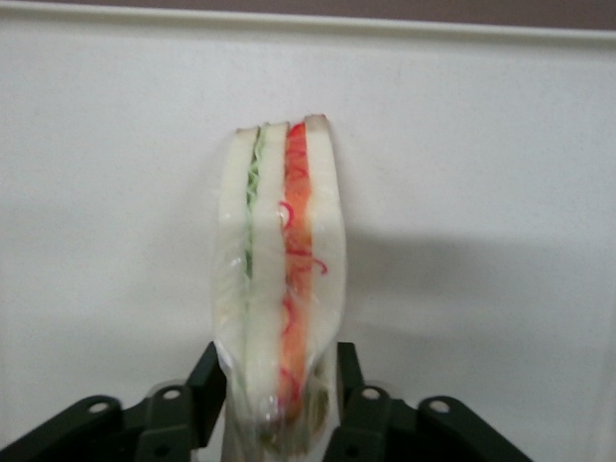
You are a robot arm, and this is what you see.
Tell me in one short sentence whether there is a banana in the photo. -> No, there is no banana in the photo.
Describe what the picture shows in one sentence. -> A sandwich in clear wrapping with green and reddish-orange fillings sits between two black gripper fingers against a plain white surface.
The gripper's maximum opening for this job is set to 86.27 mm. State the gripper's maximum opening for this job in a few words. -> 86.27 mm
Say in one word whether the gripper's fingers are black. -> Yes
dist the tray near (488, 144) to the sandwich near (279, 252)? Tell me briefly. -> 5.0 inches or so.
